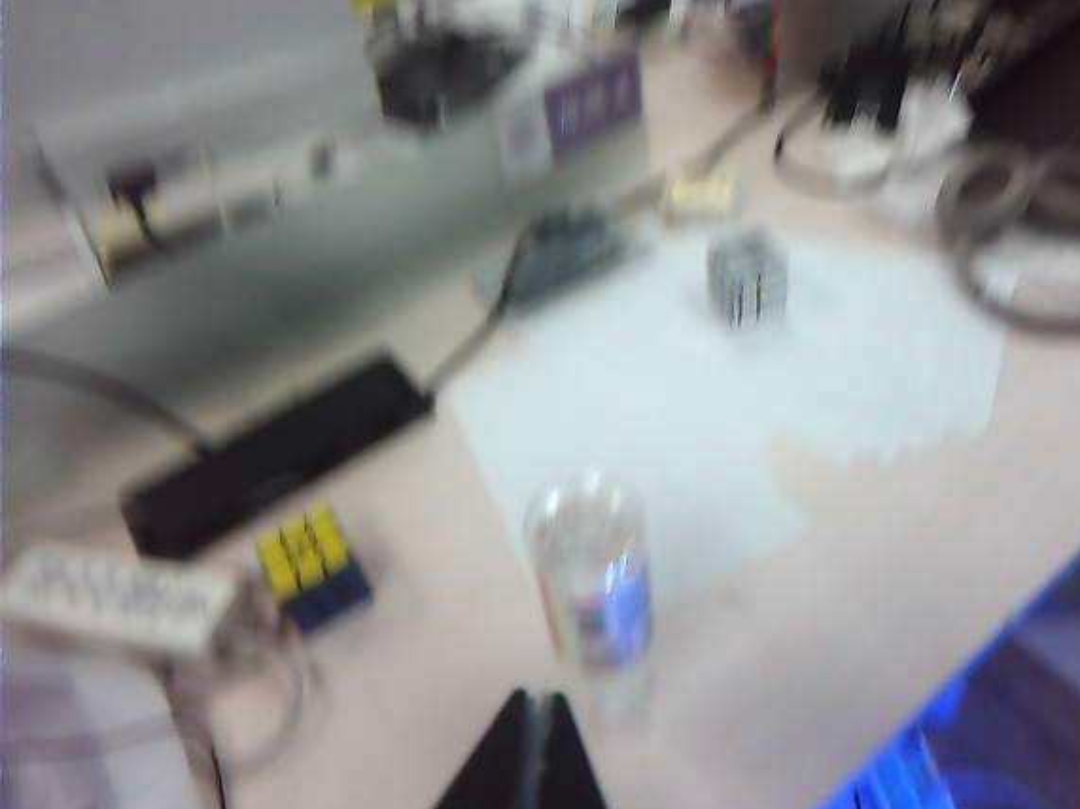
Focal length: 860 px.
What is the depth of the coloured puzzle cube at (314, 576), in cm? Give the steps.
True span ≈ 8.1 cm
Edges: (286, 521), (335, 616)
Span in pixels = √((335 - 286)² + (616 - 521)²) = 107 px
Distance = focal length × true span / span in pixels = 860 × 8.1 / 107 = 65.1 cm
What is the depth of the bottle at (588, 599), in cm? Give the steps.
True span ≈ 5.8 cm
Edges: (545, 611), (647, 584)
Span in pixels = √((647 - 545)² + (611 - 584)²) = 106 px
Distance = focal length × true span / span in pixels = 860 × 5.8 / 106 = 47.1 cm
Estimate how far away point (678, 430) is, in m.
0.75
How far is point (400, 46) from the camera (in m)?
0.98
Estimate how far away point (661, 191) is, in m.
1.00
